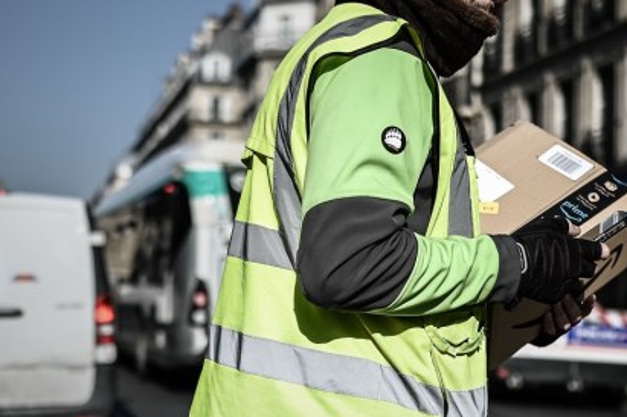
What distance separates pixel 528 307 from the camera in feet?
7.99

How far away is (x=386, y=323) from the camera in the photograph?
7.09 feet

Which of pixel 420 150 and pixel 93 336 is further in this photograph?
pixel 93 336

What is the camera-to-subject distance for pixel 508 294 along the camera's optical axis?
2.18 meters

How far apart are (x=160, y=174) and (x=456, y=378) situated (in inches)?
700

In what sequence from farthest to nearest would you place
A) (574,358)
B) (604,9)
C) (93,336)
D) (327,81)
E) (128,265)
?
(604,9)
(128,265)
(574,358)
(93,336)
(327,81)

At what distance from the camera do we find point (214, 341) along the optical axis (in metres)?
2.33

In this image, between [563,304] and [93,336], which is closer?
[563,304]

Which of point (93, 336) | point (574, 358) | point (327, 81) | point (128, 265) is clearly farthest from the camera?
point (128, 265)

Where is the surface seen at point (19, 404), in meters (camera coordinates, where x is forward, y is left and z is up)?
(10.01, 2.03, -1.35)

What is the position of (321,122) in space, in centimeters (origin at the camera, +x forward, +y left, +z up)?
(209, -1, 13)

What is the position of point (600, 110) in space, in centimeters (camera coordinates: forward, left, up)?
(3174, -648, 221)

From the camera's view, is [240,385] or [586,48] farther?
[586,48]

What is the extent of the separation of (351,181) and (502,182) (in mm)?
657

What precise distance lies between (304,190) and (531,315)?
0.58 m

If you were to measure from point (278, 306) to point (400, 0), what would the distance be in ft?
1.76

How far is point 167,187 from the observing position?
19016 mm

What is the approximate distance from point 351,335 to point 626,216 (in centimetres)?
67

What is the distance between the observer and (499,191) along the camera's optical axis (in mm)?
2598

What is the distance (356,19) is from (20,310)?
8221mm

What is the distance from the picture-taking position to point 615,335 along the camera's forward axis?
15778 millimetres

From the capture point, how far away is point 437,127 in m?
2.22

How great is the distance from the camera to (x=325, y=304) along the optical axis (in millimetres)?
2062
